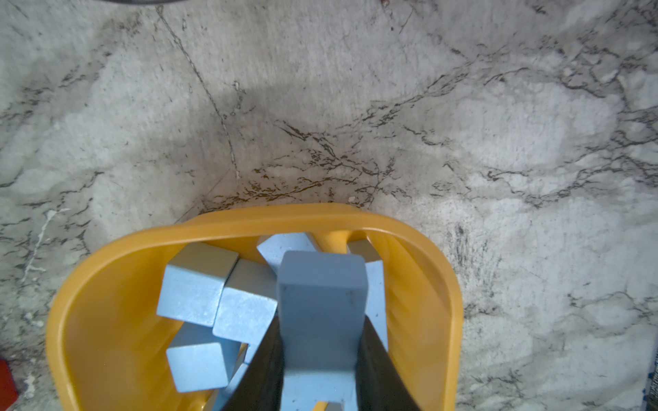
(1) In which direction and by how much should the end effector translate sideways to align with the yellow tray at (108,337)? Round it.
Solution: Should be 10 cm left.
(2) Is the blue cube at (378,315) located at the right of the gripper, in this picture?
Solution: yes
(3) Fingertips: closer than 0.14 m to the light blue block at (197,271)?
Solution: yes
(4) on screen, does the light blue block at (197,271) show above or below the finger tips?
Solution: In the image, the light blue block at (197,271) is above the finger tips.
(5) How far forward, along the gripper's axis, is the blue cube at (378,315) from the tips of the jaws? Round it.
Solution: The blue cube at (378,315) is 3 cm ahead.
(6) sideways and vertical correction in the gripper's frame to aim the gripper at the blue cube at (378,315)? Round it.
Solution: It's 3 cm right and 3 cm down.
